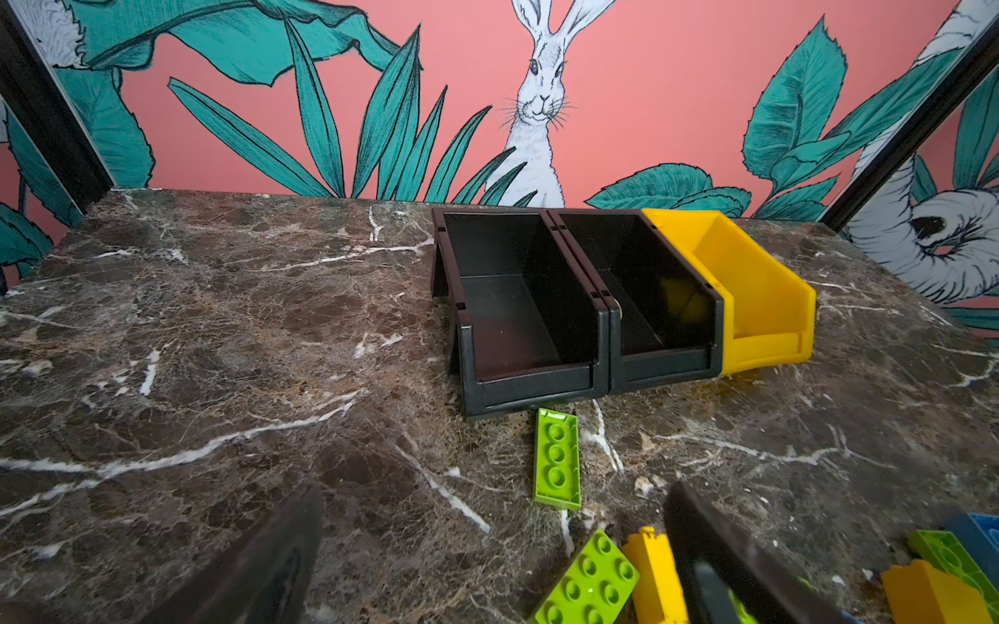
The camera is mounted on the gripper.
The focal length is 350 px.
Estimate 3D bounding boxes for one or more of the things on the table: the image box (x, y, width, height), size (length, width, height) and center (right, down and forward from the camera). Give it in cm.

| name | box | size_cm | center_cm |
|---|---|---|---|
| black plastic bin | [432, 207, 177, 213] | [17.6, 12.4, 7.9] | [0.7, -0.4, 31.7] |

